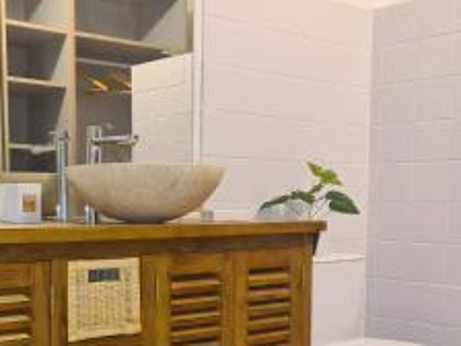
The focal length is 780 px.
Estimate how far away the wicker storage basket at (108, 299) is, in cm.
174.0
